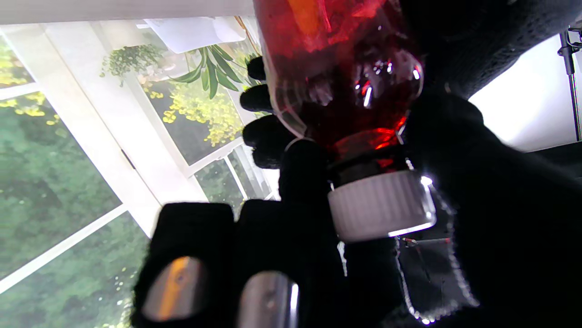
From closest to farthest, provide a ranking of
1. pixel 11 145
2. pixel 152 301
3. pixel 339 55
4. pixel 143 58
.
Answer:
pixel 152 301 → pixel 339 55 → pixel 11 145 → pixel 143 58

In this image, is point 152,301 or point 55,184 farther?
point 55,184

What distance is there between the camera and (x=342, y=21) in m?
0.089

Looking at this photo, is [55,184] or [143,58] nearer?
[55,184]

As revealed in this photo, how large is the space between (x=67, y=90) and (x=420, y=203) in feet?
1.631

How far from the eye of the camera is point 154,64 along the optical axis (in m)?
0.477

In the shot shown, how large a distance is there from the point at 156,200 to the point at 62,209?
0.420ft

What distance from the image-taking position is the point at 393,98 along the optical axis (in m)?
0.090

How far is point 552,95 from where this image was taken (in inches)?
97.40

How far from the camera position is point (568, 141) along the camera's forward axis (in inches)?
102.33

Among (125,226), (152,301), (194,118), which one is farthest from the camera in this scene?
(194,118)

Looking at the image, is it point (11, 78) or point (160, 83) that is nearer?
point (11, 78)

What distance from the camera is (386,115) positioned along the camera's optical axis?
0.092m

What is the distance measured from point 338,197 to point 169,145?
1.573 ft

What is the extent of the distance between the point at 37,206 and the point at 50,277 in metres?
0.097

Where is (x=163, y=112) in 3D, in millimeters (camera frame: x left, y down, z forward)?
(260, -96, 482)

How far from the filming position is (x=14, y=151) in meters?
0.318

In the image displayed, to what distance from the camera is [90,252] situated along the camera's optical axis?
36.5 centimetres

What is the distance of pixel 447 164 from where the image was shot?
71 millimetres

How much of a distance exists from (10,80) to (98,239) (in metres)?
0.246

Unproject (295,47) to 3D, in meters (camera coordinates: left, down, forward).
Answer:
(0.001, -0.044, 0.096)

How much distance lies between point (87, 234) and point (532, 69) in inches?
138.96

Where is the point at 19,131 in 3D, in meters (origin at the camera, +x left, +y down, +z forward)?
(0.369, -0.040, 0.324)
